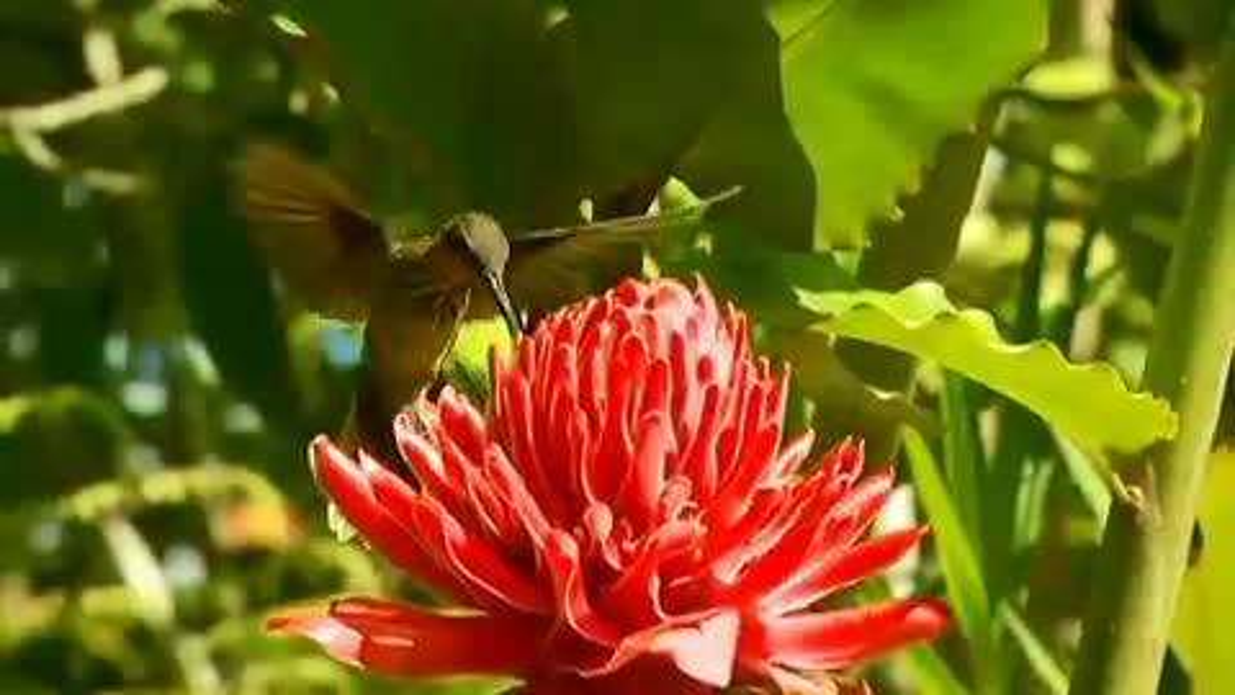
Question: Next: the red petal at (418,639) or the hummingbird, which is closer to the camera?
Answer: the red petal

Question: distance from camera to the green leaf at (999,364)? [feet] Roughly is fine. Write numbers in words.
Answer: four feet

